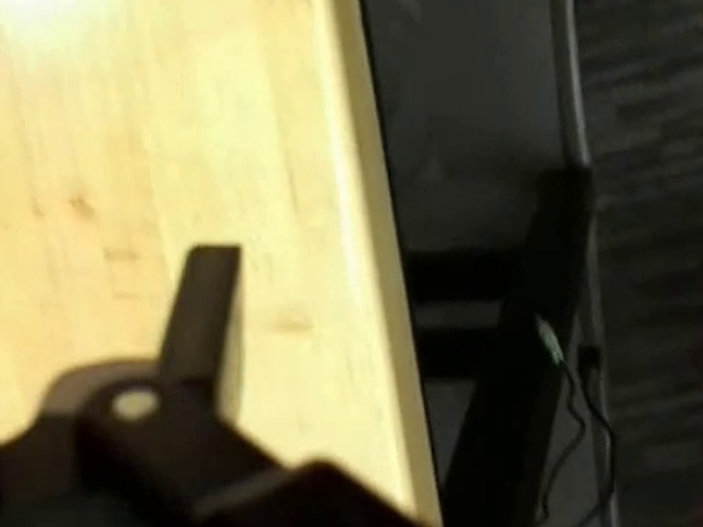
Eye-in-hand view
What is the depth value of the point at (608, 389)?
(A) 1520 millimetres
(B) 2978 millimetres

A

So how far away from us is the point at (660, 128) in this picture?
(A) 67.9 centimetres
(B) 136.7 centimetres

B

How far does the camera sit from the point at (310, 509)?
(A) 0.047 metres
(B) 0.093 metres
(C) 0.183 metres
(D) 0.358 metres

B

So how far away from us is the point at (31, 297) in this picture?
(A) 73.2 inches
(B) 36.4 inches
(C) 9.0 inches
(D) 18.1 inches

D

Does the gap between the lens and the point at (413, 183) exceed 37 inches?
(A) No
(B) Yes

B

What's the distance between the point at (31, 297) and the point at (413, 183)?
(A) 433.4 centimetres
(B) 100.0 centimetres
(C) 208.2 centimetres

B

